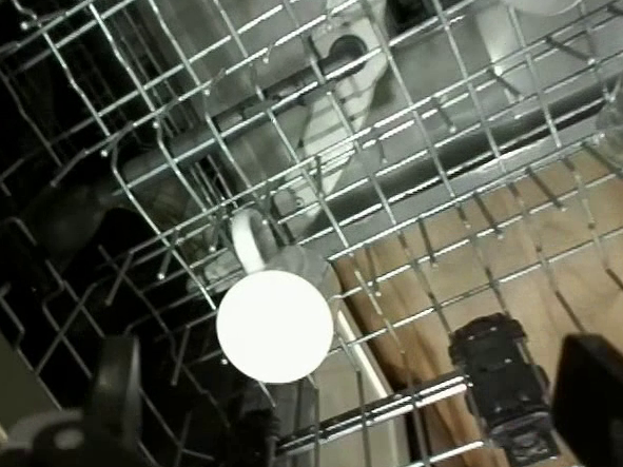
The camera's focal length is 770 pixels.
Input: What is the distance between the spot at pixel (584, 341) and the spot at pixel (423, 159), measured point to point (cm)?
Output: around 45.9 cm
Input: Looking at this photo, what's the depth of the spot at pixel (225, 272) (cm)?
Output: around 63.9 cm
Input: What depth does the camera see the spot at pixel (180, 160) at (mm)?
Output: around 566 mm
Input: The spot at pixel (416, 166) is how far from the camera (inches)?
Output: around 24.2 in
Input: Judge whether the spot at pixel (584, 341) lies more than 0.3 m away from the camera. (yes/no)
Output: no
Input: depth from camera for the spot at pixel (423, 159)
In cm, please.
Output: around 61.1 cm
